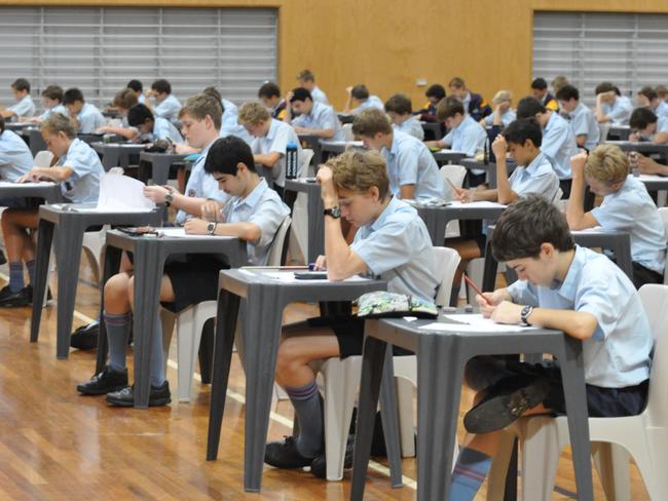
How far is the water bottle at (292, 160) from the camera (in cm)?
1120.4
